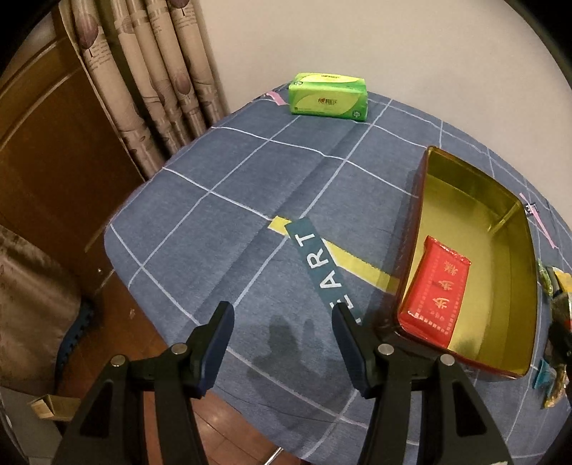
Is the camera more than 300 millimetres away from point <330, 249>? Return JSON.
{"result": false}

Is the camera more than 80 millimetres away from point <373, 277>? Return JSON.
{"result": true}

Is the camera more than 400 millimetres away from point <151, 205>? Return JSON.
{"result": false}

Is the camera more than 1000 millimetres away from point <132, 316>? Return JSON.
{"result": false}

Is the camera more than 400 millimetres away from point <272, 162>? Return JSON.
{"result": false}

